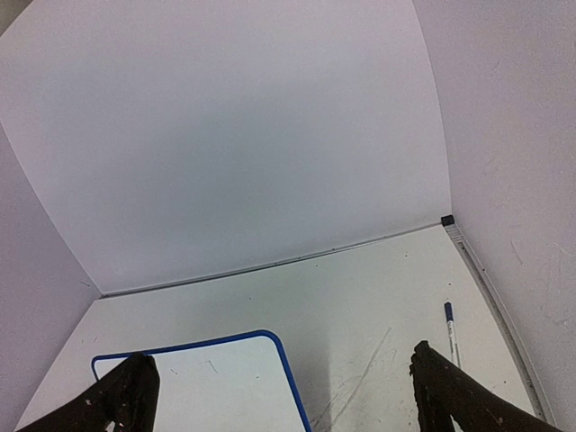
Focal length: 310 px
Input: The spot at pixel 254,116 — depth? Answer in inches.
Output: 24
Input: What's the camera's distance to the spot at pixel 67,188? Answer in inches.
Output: 30
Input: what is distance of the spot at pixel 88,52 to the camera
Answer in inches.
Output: 22
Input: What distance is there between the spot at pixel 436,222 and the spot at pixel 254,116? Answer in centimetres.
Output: 49
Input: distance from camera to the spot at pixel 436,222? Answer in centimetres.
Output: 69
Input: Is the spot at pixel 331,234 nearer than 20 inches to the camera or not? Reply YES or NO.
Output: NO.
